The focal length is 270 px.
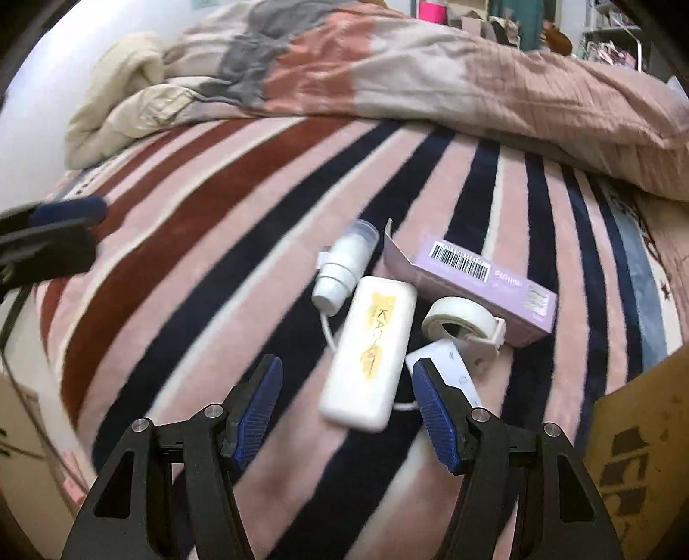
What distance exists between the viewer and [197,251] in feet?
0.614

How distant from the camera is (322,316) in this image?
15.6 centimetres

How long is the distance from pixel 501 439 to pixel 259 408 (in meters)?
0.081

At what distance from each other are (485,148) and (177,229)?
382mm

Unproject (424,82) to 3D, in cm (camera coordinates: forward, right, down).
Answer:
(25.8, 10.7, -28.0)

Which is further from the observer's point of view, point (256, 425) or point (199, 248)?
point (199, 248)

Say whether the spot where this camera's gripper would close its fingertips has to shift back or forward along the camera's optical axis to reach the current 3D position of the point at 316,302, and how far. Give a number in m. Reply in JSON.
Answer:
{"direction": "forward", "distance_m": 0.024}

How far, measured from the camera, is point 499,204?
21.4cm

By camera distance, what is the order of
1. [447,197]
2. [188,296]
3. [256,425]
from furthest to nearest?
1. [447,197]
2. [188,296]
3. [256,425]

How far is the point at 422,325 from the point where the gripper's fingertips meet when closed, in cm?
4.7

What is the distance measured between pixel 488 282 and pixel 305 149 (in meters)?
0.246

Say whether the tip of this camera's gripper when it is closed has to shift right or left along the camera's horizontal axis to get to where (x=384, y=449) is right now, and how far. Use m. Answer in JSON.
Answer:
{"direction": "right", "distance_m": 0.019}

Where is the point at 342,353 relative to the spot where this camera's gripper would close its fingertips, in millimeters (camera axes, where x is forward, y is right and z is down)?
(1, -2, -7)

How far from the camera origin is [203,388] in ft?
0.429

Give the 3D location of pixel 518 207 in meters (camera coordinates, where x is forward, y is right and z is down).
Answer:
(0.213, 0.174, -0.086)

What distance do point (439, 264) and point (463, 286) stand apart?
0.68 inches

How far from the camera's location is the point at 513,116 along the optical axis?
23.4cm

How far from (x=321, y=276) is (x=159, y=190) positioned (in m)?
0.254

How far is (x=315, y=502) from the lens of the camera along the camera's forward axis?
10.0 cm

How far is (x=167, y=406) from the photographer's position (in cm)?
12.3

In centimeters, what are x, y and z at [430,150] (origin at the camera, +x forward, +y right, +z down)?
(27.1, 10.3, -17.1)

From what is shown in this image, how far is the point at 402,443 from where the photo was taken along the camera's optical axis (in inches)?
4.57

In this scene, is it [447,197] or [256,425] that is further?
[447,197]

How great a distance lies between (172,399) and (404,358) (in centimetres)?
13.8

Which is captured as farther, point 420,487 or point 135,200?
point 135,200

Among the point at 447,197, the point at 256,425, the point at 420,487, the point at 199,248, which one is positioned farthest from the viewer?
the point at 447,197

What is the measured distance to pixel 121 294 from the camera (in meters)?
0.166
